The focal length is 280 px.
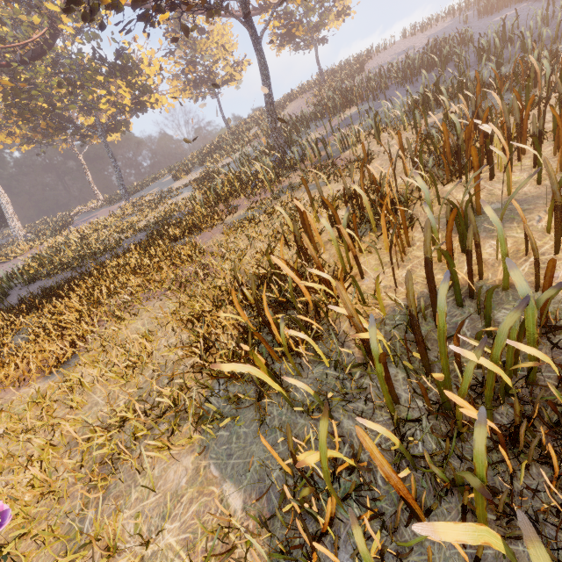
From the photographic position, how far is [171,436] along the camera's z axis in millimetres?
3537

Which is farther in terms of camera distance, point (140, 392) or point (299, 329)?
point (140, 392)

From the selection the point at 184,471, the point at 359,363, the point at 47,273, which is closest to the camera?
the point at 359,363

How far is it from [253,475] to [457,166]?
6.50 meters

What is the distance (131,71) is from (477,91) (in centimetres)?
3124

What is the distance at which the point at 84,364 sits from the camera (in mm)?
5750

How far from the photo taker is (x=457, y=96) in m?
9.80

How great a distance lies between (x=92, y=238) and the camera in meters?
18.6

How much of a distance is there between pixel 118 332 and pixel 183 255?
268 cm

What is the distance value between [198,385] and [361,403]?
2373 mm

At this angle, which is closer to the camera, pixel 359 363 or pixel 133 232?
pixel 359 363

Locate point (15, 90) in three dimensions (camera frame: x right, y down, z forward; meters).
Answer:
(-21.95, -15.71, 23.22)

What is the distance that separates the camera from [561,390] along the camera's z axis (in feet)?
7.02

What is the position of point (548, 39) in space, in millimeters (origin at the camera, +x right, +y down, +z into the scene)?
(10542, -9538, 11078)

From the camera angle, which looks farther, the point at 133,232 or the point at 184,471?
the point at 133,232

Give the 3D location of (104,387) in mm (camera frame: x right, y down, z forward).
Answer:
(-3118, 1890, 4977)

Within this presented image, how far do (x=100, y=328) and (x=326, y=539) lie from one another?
21.9 ft

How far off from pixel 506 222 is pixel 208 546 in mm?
5213

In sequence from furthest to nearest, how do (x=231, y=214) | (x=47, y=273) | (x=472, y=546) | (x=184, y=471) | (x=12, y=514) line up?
(x=47, y=273) → (x=231, y=214) → (x=12, y=514) → (x=184, y=471) → (x=472, y=546)

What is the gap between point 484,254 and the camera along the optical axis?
368 cm

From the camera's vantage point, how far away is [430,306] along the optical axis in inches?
119

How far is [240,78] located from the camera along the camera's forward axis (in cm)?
3591

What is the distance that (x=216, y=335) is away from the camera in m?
4.76
